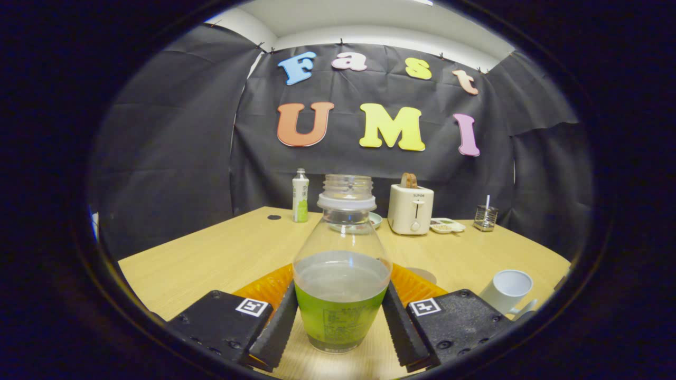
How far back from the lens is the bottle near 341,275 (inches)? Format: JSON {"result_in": 3.3}
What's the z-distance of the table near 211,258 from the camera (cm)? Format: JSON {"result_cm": 25.1}
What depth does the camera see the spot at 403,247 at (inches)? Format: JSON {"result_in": 16.3}
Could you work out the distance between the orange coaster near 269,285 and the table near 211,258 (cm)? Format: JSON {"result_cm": 28.9}
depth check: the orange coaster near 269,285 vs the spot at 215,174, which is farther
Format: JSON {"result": "spot at 215,174"}
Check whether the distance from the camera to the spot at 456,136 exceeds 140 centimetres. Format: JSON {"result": false}
